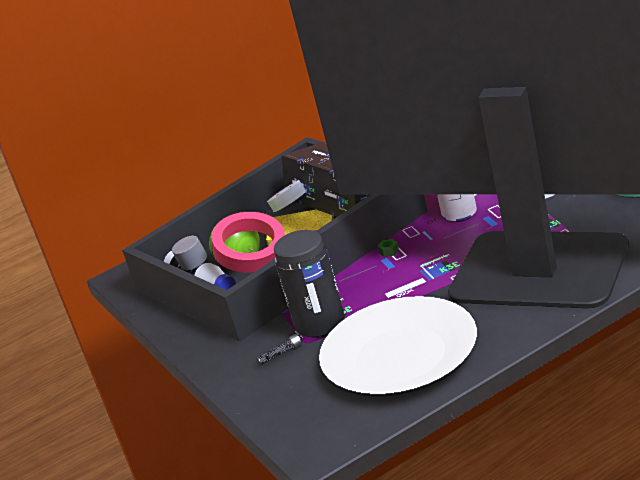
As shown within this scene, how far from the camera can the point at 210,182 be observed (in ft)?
7.52

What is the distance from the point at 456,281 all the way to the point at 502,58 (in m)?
0.33

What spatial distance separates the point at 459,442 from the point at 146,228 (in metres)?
0.93

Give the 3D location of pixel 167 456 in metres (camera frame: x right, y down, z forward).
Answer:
(-0.292, 0.414, 2.442)

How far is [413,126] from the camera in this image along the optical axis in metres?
1.68

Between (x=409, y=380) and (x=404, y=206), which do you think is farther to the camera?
(x=404, y=206)

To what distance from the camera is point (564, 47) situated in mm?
1536

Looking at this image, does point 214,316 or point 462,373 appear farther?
point 214,316

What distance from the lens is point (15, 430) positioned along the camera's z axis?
322.2cm

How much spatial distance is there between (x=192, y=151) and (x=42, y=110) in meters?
0.29

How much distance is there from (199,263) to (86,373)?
1.60 m

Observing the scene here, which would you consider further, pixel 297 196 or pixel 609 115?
pixel 297 196

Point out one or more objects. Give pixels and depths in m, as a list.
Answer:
- monitor [487, 124]: 1.607 m
- cylinder [189, 253]: 1.856 m

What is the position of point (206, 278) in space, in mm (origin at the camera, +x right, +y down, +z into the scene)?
(-165, 56, 1859)

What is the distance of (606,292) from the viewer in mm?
1640

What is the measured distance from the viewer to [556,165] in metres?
1.63

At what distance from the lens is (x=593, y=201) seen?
186.0 cm

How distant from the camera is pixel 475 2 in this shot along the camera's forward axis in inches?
61.01
